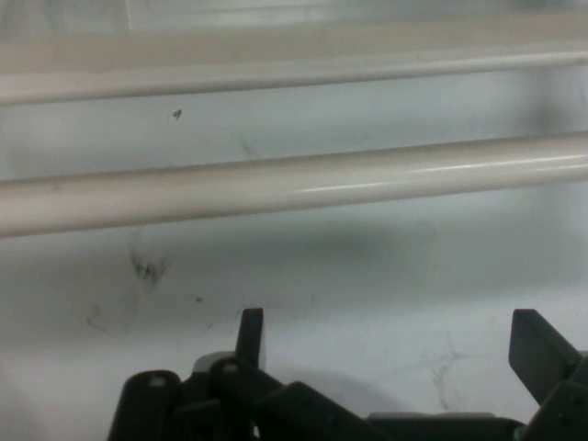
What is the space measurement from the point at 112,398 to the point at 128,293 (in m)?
0.06

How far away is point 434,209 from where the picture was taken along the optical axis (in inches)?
13.44

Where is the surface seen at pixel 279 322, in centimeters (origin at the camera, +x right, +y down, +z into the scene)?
(-0.9, 6.0, 32.4)

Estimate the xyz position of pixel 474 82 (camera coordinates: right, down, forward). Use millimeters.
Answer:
(113, -87, 353)

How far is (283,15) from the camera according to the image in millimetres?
338

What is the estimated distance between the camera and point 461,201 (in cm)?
34.4

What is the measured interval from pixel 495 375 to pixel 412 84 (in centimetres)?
18.3

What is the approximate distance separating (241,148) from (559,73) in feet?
0.69

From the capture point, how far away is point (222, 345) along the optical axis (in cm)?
31.9

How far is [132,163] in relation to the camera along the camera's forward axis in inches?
12.90

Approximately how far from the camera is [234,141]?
1.098 ft

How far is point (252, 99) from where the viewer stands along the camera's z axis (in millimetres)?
341

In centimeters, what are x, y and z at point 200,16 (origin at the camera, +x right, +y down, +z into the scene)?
(-5.6, -12.2, 33.5)

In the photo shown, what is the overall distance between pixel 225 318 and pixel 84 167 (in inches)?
4.72

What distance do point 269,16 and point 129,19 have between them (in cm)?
8.3

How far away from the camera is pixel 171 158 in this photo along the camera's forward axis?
12.97 inches

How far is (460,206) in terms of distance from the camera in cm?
34.3
